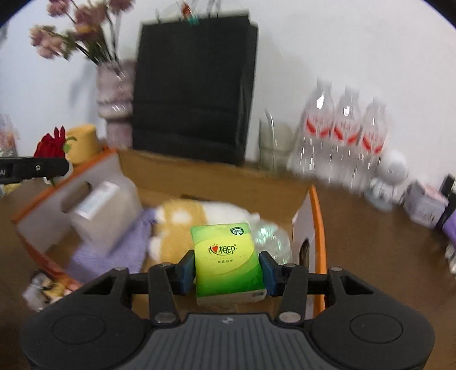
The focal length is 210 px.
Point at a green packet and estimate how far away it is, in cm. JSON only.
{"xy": [227, 263], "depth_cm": 12.9}
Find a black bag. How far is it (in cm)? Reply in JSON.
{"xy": [195, 72], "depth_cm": 34.0}
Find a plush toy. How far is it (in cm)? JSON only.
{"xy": [176, 215], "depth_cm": 22.4}
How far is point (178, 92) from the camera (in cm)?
37.0
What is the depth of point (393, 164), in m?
0.343
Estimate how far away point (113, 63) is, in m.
0.354
